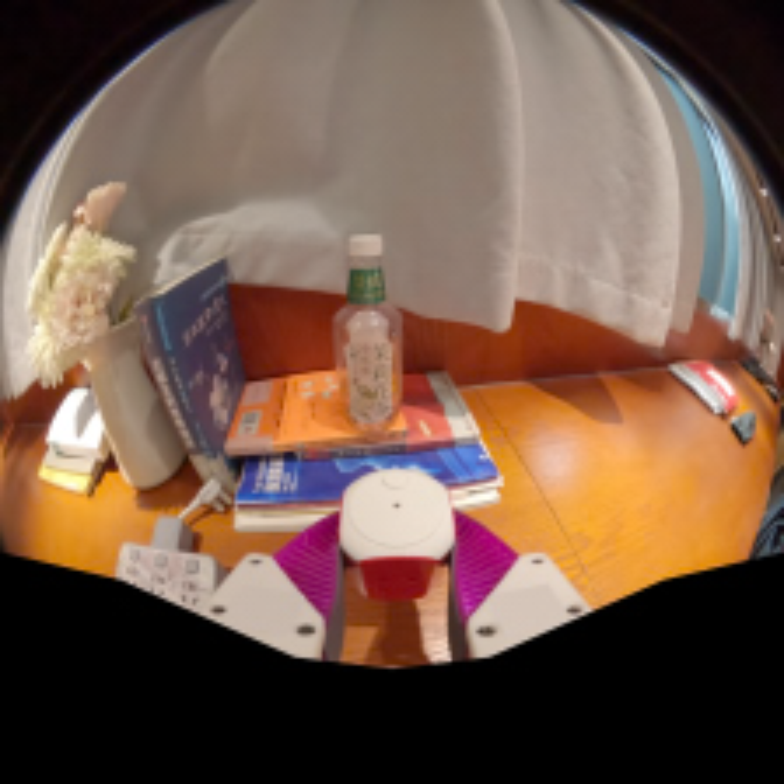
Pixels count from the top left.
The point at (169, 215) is 0.325 m above the tabletop.
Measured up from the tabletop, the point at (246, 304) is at 0.169 m.
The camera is 0.282 m above the tabletop.
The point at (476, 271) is 0.224 m above the tabletop.
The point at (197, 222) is 0.300 m above the tabletop.
